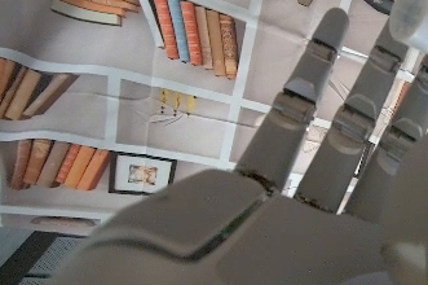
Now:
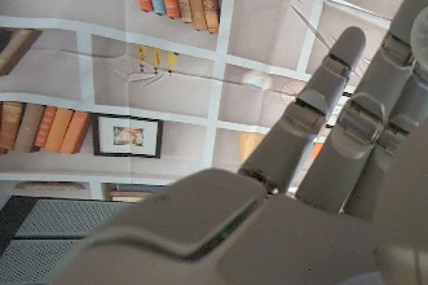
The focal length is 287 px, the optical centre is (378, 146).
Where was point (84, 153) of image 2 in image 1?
[99, 190]
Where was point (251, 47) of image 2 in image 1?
[265, 92]
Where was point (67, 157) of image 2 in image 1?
[83, 193]
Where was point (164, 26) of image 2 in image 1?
[187, 72]
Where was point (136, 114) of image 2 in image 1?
[152, 153]
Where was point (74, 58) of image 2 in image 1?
[103, 100]
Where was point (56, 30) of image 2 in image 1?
[91, 75]
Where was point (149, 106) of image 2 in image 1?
[165, 146]
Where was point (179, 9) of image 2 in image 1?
[201, 57]
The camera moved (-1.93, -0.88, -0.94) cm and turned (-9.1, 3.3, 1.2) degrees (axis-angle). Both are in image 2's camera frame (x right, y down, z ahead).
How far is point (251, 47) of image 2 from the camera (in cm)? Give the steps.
Match in image 1: (265, 92)
Lens distortion: small, but non-square pixels can throw off triangulation
Depth ~ 55.3 cm
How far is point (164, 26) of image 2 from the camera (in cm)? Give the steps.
Match in image 1: (187, 72)
Lens distortion: small, but non-square pixels can throw off triangulation
Depth ~ 49.5 cm
